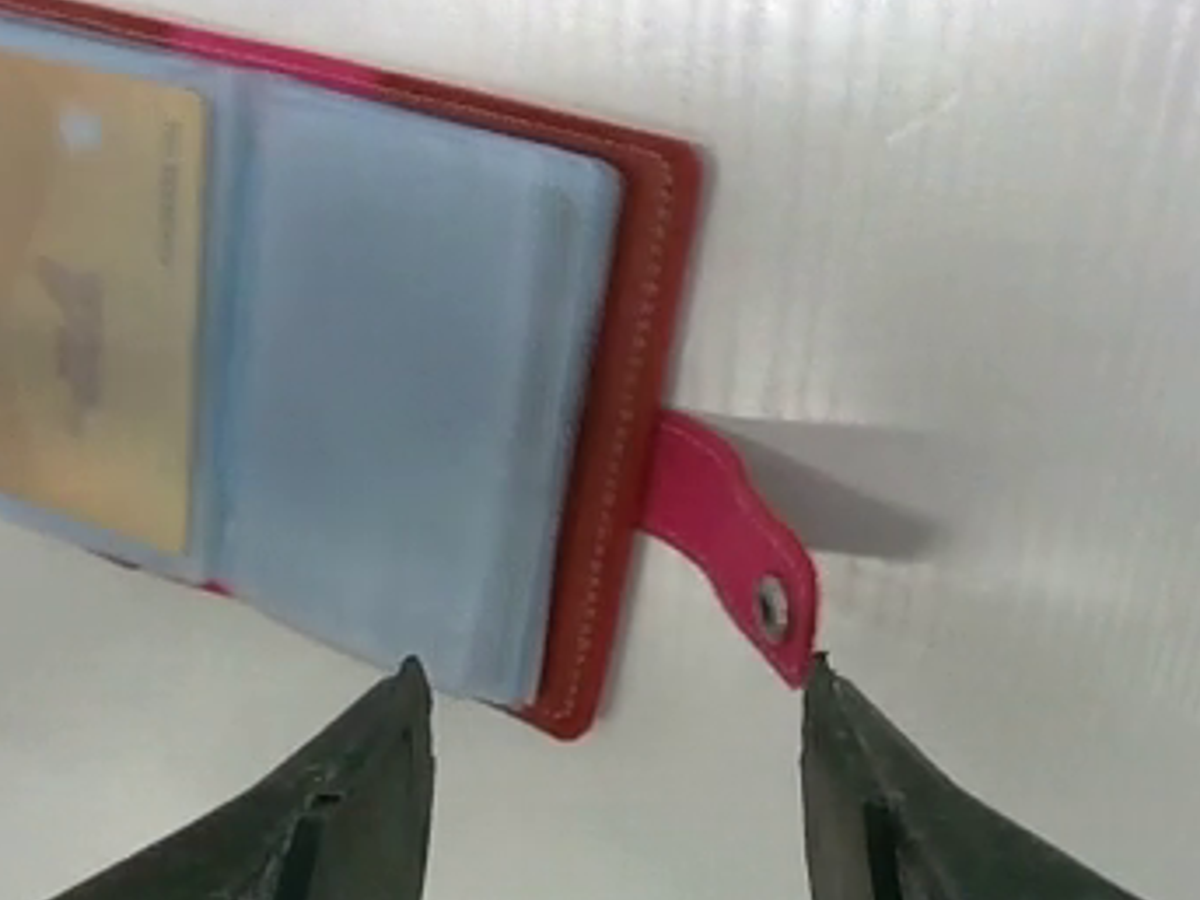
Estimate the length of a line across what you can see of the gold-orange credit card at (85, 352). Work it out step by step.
True span ≈ 8.3 cm
Edges: (85, 68), (85, 523)
Span in pixels = 523 - 68 = 455 px
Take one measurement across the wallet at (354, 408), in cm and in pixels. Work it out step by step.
True span ≈ 9.9 cm
Edges: (303, 627), (432, 82)
Span in pixels = √((432 - 303)² + (627 - 82)²) = 560 px
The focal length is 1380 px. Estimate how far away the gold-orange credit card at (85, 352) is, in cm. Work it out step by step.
Distance from the camera = focal length · true span / span in pixels = 1380 · 8.3 / 455 = 25.2 cm
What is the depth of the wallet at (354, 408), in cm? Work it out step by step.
Distance from the camera = focal length · true span / span in pixels = 1380 · 9.9 / 560 = 24.4 cm
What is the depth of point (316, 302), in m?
0.228
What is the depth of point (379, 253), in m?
0.219
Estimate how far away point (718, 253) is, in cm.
21.1
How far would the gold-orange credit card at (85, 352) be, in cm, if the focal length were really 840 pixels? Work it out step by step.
Distance from the camera = focal length · true span / span in pixels = 840 · 8.3 / 455 = 15.3 cm
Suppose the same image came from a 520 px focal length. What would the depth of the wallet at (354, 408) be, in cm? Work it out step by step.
Distance from the camera = focal length · true span / span in pixels = 520 · 9.9 / 560 = 9.2 cm
